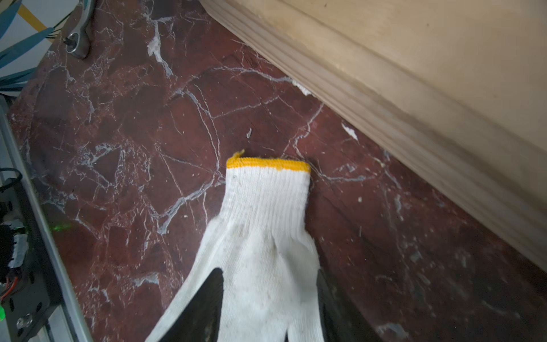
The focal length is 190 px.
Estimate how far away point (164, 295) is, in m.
0.174
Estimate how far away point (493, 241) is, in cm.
11.0
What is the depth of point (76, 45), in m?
0.271
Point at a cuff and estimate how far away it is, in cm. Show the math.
Location: (268, 164)
Edges: (225, 185), (307, 196)
Apparent size = sqrt((307 - 225)**2 + (196 - 185)**2) = 83 px
Actual size ~ 6.8 cm
Distance = focal length * actual size / apparent size = 190 * 6.8 / 83 = 15.6 cm
